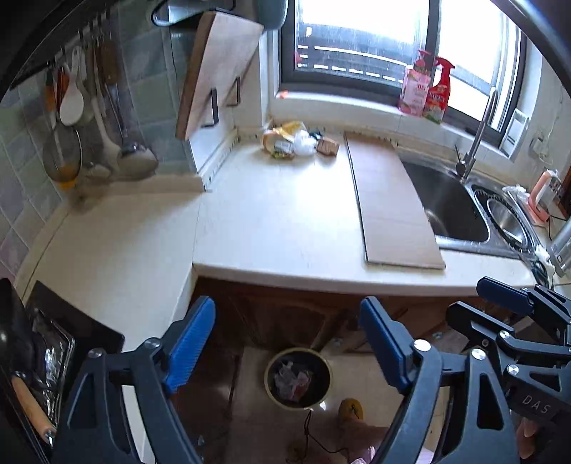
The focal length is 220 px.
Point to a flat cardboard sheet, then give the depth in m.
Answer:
[389, 203], 0.440 m

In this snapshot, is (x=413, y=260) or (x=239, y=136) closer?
(x=413, y=260)

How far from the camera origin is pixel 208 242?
39.8cm

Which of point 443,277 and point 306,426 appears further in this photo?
point 306,426

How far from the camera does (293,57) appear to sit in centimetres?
60.3

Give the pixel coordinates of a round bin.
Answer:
[298,379]

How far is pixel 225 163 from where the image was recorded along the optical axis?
1.834 feet

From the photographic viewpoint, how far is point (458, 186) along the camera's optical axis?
1.896ft

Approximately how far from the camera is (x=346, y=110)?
637 mm

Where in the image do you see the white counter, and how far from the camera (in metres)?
(278, 221), 0.427 metres

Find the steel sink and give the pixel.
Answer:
[450,203]

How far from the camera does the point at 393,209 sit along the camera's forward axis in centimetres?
42.8

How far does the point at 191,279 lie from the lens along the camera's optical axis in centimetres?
36.3

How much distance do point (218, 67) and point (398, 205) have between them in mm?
454

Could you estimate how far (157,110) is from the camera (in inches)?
13.04

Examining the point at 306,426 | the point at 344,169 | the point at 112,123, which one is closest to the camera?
the point at 112,123

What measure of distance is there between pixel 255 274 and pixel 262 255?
0.035 m

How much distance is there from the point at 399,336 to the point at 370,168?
1.803ft

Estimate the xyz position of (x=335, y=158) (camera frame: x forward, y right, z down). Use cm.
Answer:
(58.0, 14.7, -23.3)

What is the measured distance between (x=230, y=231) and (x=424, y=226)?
394 mm

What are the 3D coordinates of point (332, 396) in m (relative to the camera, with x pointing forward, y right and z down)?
(0.855, 0.236, 0.745)
